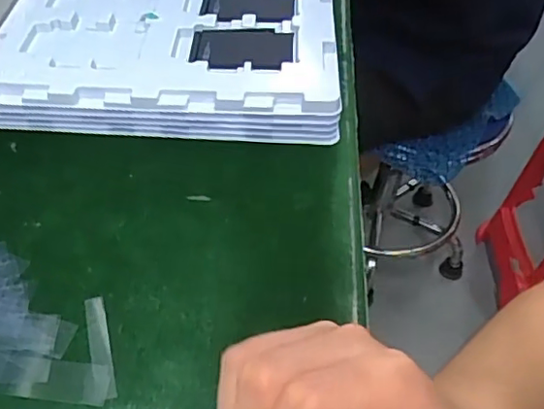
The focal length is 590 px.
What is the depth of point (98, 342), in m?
0.321
